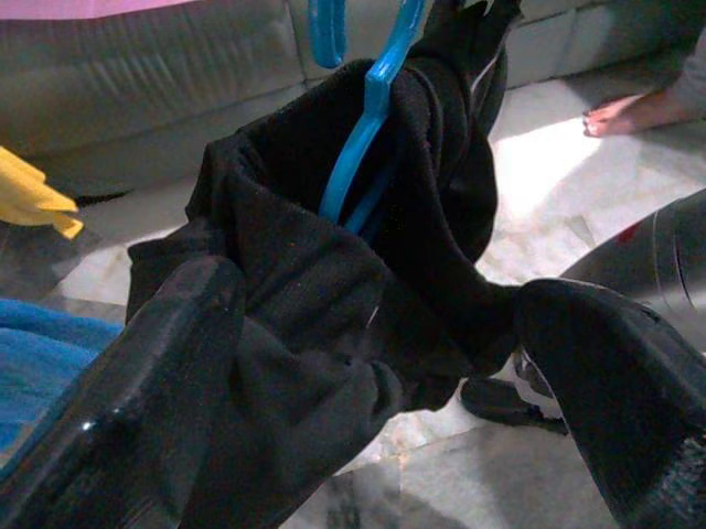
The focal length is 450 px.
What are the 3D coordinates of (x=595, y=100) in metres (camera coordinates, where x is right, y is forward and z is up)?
(0.548, 1.020, 0.375)

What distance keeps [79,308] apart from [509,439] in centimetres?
83.7

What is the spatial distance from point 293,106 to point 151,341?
3.79 inches

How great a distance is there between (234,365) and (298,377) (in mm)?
20

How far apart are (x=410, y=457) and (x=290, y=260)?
66.3 cm

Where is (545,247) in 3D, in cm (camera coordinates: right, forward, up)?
(37.0, 87.6, 3.1)

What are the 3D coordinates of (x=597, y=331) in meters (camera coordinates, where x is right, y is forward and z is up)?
(0.042, 0.077, -0.012)

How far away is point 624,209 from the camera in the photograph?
896 millimetres

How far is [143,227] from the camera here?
94.5cm

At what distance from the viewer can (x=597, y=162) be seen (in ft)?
3.115

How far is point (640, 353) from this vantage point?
66mm

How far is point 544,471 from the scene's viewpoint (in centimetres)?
67.1

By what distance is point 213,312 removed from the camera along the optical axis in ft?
0.260

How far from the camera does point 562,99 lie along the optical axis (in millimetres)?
1031

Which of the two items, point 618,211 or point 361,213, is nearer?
point 361,213

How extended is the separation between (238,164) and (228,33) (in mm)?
649

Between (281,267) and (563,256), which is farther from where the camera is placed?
(563,256)

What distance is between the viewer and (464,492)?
0.669 m

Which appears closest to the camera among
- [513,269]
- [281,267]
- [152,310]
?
[152,310]

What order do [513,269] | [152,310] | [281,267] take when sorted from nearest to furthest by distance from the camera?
[152,310]
[281,267]
[513,269]

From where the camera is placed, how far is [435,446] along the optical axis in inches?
27.68
